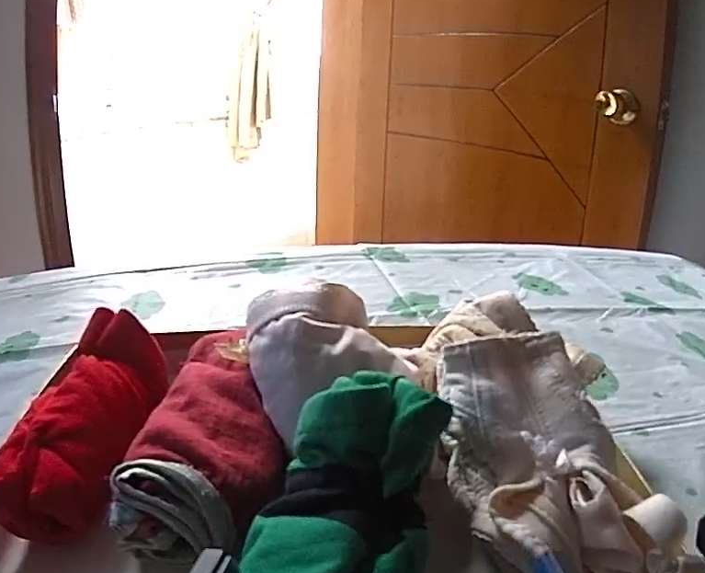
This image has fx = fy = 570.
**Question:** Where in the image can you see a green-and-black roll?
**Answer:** column 340, row 514

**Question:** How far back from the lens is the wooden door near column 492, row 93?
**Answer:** 42.4 inches.

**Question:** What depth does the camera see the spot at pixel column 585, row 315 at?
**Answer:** 19.2 inches.

